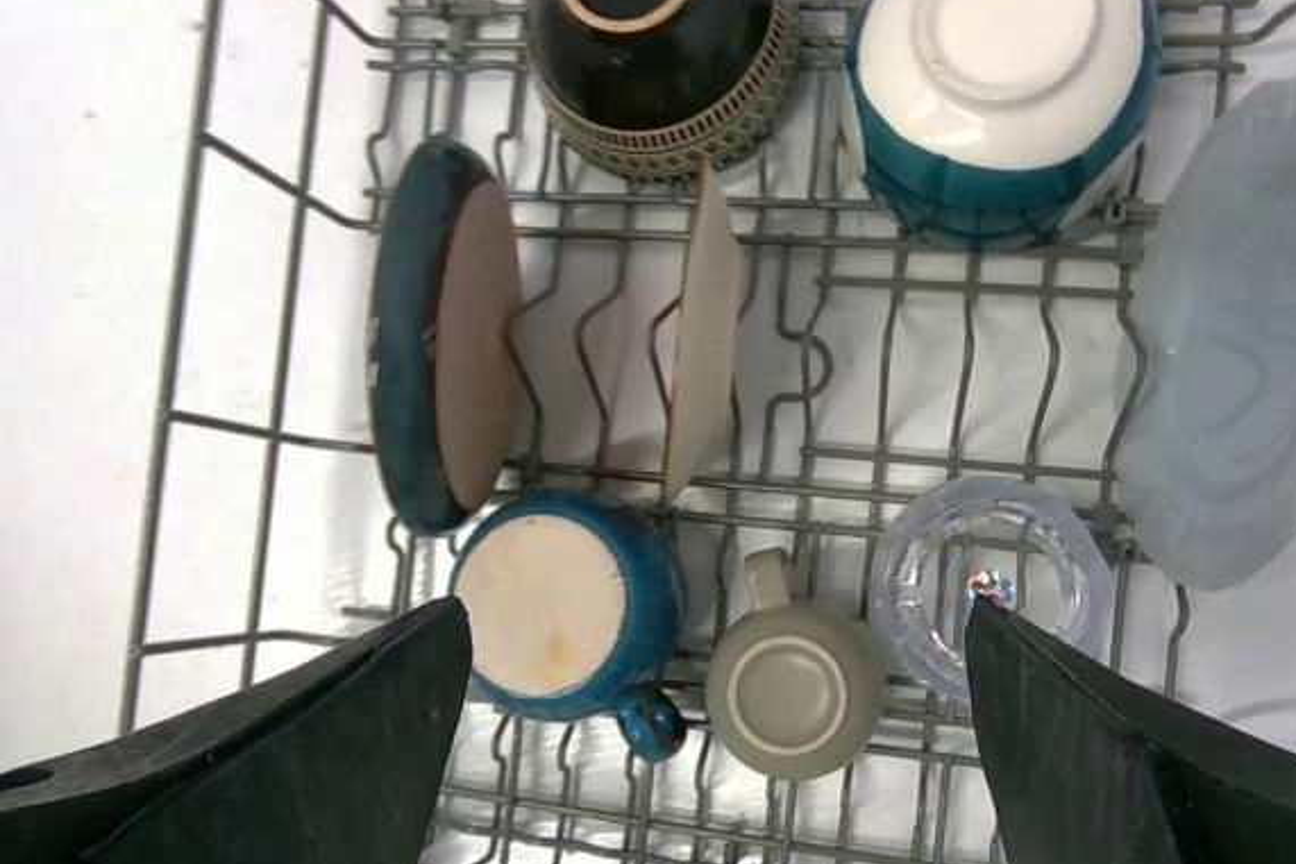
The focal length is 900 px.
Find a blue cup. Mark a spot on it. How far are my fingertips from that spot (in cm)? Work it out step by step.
Where the fingertips would meet: pixel (711, 623), depth ≈ 14.9 cm
Blue cup: pixel (568, 583), depth ≈ 30.3 cm
Ahead = object depth - fingertip depth = 30.3 - 14.9 = 15.4 cm
Right of the fingertips ≈ -5.4 cm
Down from the fingertips ≈ 0.6 cm
Straight-line distance = √(ahead² + right² + down²) = √(15.4² + (-5.4)² + 0.6²) = 16.3 cm
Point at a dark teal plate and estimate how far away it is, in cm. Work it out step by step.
Location: (445, 171)
Edges: (412, 528), (436, 137)
Apparent size = √((436 - 412)² + (528 - 137)²) = 392 px
Physical size ≈ 12.5 cm
Depth = focal length · physical size / apparent size = 900 · 12.5 / 392 = 28.7 cm
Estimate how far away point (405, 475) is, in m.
0.274
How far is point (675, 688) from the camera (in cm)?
36.4
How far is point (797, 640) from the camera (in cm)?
29.9
